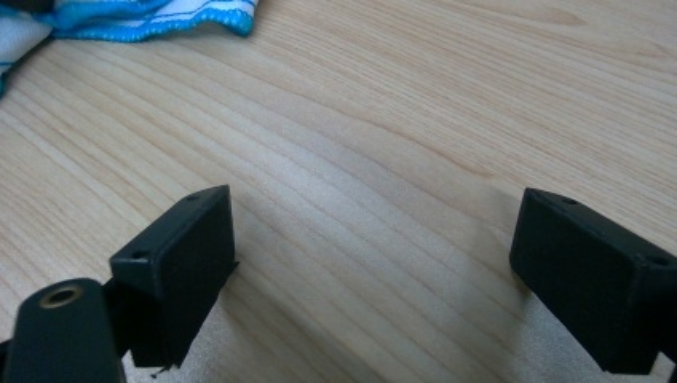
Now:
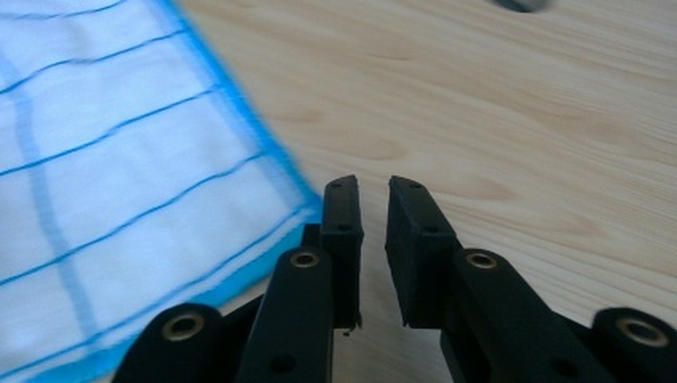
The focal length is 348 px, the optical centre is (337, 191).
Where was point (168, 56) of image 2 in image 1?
out of view
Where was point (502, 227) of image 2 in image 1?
[564, 44]
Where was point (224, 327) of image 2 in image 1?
on the gripper
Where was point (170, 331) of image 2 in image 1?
on the gripper
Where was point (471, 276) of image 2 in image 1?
on the gripper
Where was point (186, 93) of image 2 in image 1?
out of view
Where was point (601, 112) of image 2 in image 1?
out of view
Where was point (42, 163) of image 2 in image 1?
out of view
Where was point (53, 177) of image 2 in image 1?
out of view
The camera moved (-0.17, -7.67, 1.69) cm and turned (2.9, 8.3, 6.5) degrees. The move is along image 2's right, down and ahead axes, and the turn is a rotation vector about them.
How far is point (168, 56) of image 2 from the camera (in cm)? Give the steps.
Match in image 1: out of view, so can't triangulate
Estimated depth: about 17.7 cm
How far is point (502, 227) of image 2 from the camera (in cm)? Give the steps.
Match in image 1: (564, 44)
Lens distortion: small
With the camera's turn undone = (564, 44) rotated by (-2.9, -8.3, -6.5) degrees = (479, 55)
Shift in y = 55 - 227 = -172 px
Pixels from centre = 55 - 191 = -136 px
Depth = (focal length * move down - pixels from centre * move ahead) / shift = (348 * (-7.67) - (-136) * 1.69) / (-172) = (-2669.16 - (-229.84)) / (-172) = -2439.32 / (-172) = 14.2 cm
